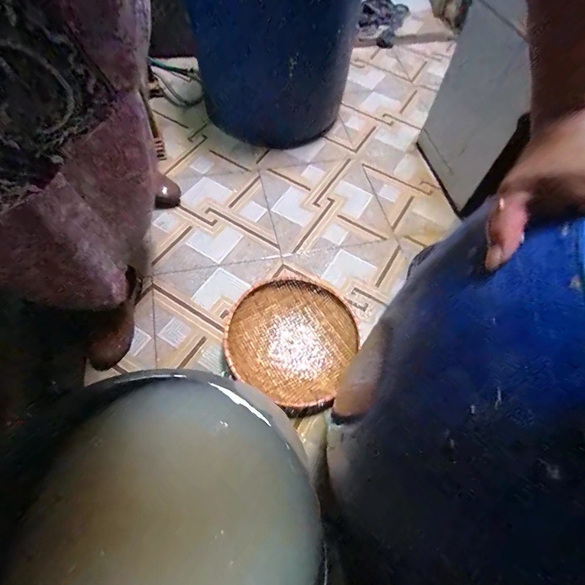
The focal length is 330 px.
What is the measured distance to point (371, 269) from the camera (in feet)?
3.456

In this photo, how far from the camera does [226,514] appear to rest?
59.5 cm

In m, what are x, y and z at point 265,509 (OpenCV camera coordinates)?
(-0.048, 0.386, 0.574)

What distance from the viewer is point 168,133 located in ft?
4.101

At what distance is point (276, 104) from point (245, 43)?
22.2 centimetres

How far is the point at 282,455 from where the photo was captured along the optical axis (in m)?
0.610

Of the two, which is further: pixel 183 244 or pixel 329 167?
pixel 329 167

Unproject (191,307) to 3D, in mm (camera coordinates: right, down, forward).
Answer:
(-292, 44, 949)

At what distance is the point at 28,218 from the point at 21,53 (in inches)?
17.32

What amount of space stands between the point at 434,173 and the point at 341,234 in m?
0.506

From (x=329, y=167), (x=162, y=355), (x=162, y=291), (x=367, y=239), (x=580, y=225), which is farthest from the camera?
(x=329, y=167)

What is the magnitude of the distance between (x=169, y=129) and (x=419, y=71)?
118.1 cm

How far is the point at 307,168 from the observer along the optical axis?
126.1 centimetres

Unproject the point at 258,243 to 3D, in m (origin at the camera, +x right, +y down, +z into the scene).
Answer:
(-0.113, -0.159, 1.073)

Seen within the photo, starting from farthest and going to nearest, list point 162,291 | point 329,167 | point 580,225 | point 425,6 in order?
point 425,6 > point 329,167 > point 162,291 > point 580,225

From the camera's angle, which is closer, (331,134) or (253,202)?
(253,202)

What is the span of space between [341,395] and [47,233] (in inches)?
28.07

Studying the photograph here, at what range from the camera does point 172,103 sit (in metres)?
1.283

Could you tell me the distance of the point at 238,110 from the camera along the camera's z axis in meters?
1.360

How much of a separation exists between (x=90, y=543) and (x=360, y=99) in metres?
1.679

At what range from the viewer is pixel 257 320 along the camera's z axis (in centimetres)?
93.9

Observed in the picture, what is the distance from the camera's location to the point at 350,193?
1237 mm

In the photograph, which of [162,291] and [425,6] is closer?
[162,291]
